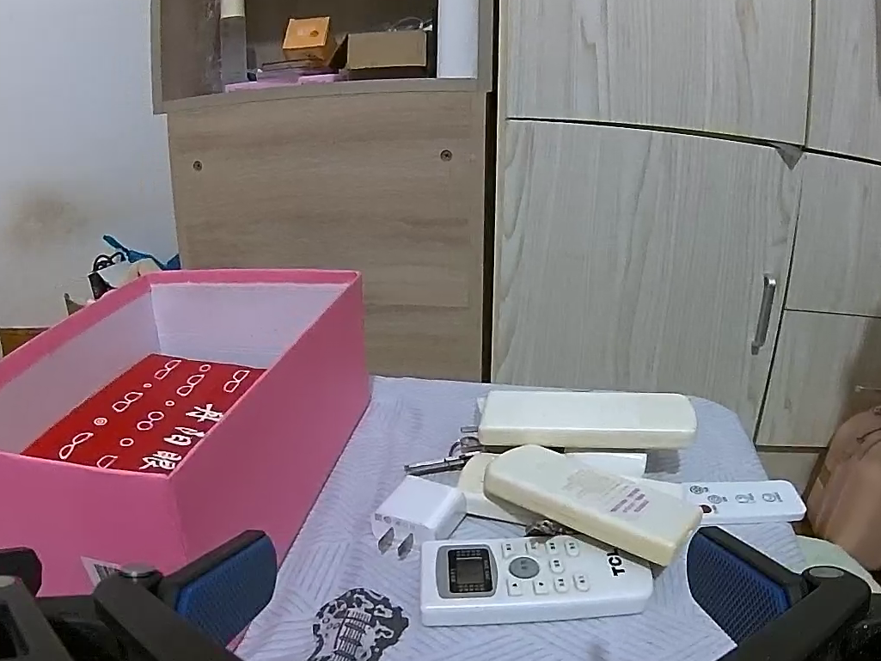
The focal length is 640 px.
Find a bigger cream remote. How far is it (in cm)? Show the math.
Location: (586, 420)
Endpoints: (480, 419), (696, 423)
Apparent span = sqrt((696 - 480)^2 + (423 - 419)^2) = 216 px
Real span: about 13.9 cm
Distance from the camera = focal length * real span / apparent span = 640 * 13.9 / 216 = 41.2 cm
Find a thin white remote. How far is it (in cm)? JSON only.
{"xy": [748, 502], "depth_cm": 38.7}
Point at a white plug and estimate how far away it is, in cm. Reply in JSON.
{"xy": [417, 513], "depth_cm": 35.6}
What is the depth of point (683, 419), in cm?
39.7
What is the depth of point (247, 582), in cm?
11.2
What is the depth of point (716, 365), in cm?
82.2
